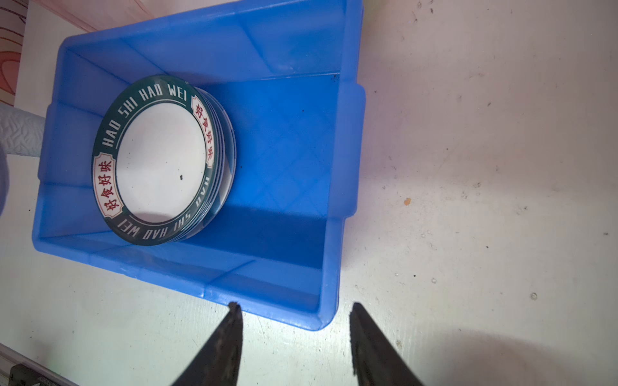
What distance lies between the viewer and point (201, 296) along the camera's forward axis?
18.0cm

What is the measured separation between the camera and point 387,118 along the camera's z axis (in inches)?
9.39

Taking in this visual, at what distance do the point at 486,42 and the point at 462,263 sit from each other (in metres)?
0.207

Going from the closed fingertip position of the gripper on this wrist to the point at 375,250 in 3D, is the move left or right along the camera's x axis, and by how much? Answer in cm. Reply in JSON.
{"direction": "right", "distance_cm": 8.6}

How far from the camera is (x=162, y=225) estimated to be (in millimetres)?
270

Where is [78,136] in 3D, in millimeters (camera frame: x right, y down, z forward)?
(-288, -69, 285)

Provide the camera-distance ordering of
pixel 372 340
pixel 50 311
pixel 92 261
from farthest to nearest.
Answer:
pixel 50 311 > pixel 92 261 > pixel 372 340

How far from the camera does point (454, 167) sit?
0.216 meters

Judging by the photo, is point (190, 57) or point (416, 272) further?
point (190, 57)

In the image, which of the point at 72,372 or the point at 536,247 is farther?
the point at 72,372

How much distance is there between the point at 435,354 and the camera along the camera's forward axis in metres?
0.209

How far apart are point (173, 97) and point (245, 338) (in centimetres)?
30.2

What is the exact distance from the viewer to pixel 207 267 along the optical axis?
0.711ft

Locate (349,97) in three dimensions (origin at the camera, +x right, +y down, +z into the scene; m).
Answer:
(0.038, -0.064, 0.156)

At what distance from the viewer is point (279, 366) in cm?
25.5

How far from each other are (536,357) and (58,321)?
2.180 feet

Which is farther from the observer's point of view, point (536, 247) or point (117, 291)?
point (117, 291)

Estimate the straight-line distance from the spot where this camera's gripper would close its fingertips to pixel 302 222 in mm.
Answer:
161

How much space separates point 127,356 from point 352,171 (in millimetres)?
425

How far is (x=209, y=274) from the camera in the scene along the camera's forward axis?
0.202 metres

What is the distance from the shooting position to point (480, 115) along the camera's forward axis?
212mm

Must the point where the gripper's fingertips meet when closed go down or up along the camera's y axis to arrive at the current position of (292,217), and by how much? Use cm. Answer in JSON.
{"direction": "up", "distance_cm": 2.2}

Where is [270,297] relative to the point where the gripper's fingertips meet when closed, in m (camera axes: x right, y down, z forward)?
(-0.019, 0.027, 0.075)

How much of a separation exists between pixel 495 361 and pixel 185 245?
349 mm

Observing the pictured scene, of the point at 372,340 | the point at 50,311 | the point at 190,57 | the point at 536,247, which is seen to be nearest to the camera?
the point at 372,340

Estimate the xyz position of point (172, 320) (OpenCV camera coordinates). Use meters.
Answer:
(-0.176, 0.171, 0.307)

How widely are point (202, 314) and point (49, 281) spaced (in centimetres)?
34.3
